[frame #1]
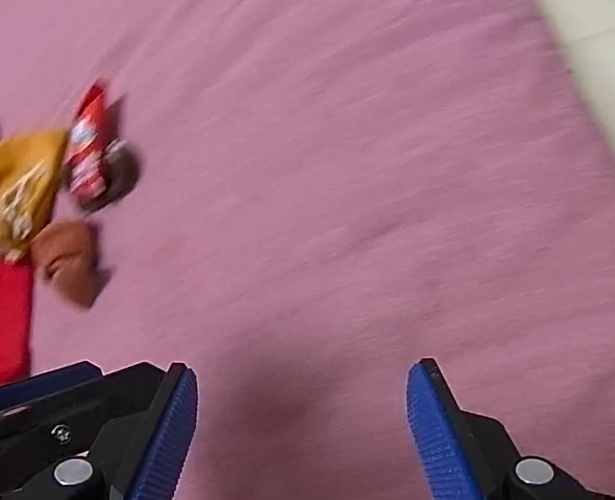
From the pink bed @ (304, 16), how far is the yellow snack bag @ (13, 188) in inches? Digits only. 12.4
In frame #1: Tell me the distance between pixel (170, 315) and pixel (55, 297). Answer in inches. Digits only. 5.6
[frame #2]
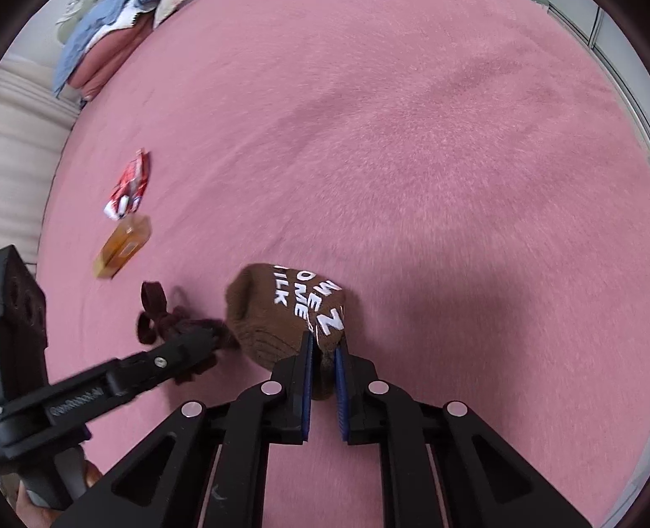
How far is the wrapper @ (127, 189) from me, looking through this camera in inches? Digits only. 8.8
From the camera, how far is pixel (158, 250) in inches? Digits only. 8.1
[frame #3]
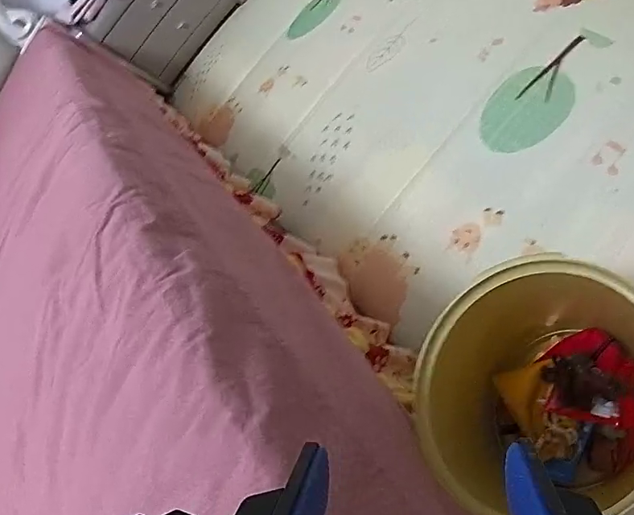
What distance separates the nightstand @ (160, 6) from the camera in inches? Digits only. 55.7
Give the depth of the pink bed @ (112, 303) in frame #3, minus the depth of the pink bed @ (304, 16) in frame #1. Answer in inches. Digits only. 3.9
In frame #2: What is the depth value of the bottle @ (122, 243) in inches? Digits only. 8.3
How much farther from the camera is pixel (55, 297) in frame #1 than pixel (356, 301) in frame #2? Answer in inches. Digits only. 11.1
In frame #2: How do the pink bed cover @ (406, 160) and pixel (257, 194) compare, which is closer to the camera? pink bed cover @ (406, 160)
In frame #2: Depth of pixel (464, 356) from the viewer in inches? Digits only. 4.5
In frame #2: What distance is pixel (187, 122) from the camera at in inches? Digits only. 8.8
